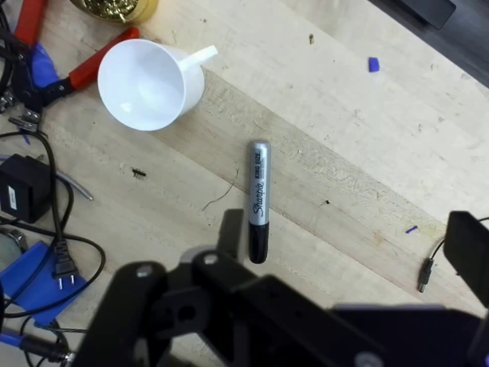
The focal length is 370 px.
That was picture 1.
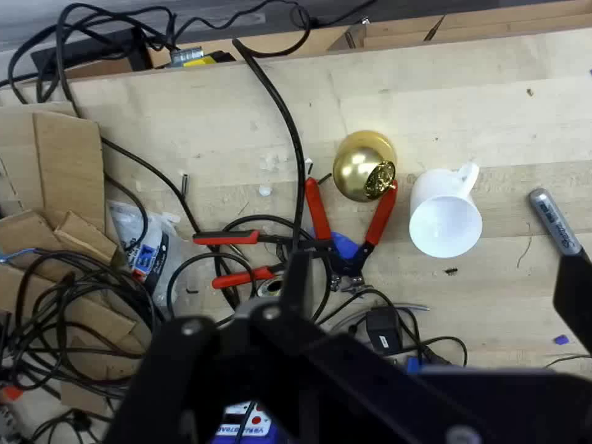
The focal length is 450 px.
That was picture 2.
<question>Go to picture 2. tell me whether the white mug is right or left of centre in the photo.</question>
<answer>right</answer>
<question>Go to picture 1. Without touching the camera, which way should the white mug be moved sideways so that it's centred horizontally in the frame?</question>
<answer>right</answer>
